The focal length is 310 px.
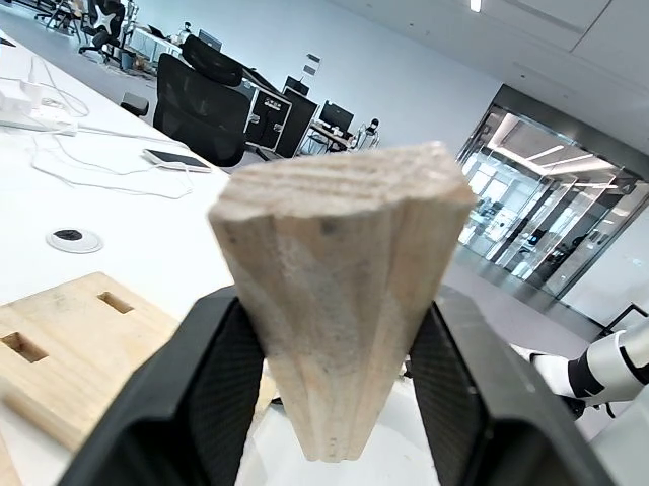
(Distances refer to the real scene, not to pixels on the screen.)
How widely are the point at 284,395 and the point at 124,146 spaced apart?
2.821ft

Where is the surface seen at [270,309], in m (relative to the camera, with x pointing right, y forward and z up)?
(-0.014, 0.070, -0.010)

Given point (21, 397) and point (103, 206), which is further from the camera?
point (103, 206)

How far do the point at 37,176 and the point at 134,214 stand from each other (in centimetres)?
14.9

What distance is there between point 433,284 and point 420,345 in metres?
0.019

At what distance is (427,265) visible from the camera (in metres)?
0.062

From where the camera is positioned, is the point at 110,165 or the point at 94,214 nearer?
the point at 94,214

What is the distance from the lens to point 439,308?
2.71 inches

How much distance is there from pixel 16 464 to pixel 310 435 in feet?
0.735

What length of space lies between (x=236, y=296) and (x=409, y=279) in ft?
0.131

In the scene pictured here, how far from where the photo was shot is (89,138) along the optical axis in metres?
0.685

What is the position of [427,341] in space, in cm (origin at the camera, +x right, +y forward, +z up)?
(2.2, 7.1, -1.8)

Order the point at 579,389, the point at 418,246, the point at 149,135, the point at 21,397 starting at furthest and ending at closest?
the point at 149,135, the point at 579,389, the point at 21,397, the point at 418,246

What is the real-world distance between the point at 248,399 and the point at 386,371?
38 mm

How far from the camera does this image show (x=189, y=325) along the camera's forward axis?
2.58 inches

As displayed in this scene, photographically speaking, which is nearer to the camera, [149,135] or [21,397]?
[21,397]

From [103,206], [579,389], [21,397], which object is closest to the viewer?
[21,397]

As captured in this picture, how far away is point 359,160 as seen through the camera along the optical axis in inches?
2.46

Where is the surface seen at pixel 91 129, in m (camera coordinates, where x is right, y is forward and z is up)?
(-0.569, 0.730, 0.323)

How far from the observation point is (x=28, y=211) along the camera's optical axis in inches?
16.08

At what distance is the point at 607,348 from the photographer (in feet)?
1.168

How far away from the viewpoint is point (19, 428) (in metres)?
0.212

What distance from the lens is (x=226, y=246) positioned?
0.061 m
